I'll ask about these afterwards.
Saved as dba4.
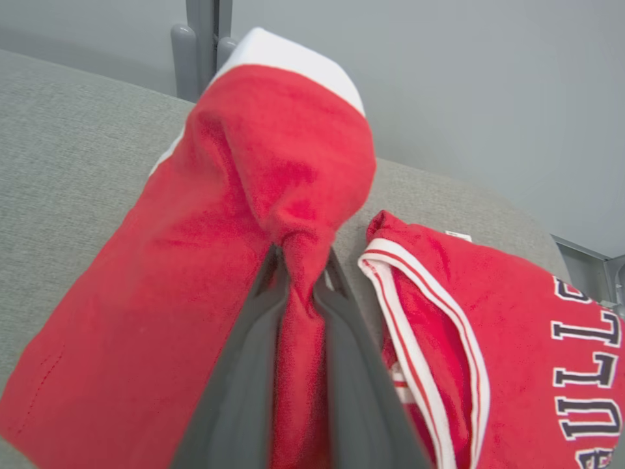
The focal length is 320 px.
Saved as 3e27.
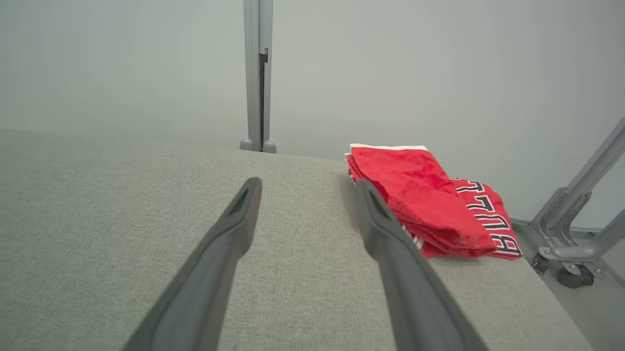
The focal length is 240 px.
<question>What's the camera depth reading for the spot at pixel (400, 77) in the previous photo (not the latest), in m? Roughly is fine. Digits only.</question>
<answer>0.47</answer>
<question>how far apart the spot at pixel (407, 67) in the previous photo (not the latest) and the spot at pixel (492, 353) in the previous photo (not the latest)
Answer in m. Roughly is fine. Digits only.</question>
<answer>0.40</answer>
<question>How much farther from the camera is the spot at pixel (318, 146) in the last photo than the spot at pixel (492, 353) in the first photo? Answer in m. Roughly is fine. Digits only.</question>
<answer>0.53</answer>
